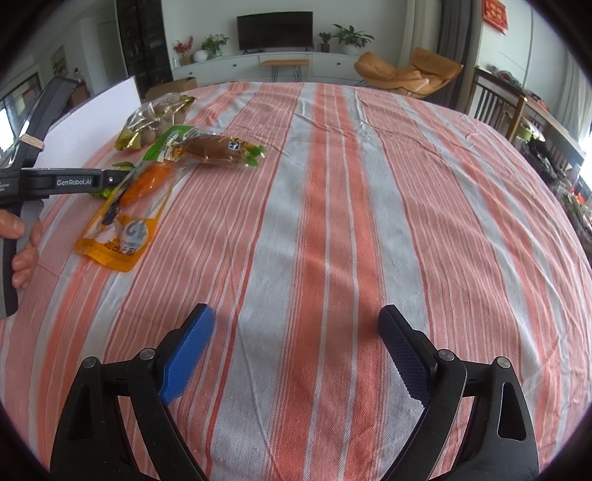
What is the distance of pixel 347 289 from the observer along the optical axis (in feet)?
0.416

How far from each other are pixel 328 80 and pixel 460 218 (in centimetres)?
260.7

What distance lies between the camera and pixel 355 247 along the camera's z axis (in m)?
0.144

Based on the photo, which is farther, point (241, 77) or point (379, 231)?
point (241, 77)

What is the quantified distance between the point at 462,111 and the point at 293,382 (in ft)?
8.372

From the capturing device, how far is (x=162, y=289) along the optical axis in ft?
0.417

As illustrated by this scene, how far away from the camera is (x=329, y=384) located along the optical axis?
96mm

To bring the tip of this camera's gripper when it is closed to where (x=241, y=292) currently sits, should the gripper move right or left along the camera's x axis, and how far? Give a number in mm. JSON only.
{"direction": "left", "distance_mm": 31}

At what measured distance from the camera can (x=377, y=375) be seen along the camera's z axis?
0.318 feet

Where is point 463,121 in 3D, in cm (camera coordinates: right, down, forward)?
(37.1, -27.1, 33.8)

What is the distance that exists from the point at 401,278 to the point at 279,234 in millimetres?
85

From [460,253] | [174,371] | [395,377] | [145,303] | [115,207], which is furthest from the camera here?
[115,207]

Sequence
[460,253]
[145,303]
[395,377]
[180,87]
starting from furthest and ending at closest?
1. [180,87]
2. [460,253]
3. [145,303]
4. [395,377]

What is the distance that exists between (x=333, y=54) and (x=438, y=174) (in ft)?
8.499

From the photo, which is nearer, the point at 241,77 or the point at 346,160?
the point at 346,160

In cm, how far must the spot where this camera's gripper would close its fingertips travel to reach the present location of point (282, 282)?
1.7

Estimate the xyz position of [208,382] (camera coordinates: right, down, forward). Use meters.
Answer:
(-0.043, 0.069, 0.095)

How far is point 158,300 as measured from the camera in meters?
0.122

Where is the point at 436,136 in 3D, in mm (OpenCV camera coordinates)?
(211, -161, 260)

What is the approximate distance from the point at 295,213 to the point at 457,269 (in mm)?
125

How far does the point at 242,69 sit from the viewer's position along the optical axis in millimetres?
2008

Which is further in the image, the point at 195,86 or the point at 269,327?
the point at 195,86

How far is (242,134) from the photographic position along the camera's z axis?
24.5 cm

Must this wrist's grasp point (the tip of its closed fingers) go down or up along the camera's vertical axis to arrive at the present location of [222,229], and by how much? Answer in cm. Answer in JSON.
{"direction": "up", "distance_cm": 4.8}

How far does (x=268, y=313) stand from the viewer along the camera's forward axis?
119mm

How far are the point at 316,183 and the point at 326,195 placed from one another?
17 millimetres

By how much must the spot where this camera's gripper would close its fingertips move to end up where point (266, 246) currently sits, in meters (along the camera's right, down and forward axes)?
(-0.018, -0.036, 0.016)
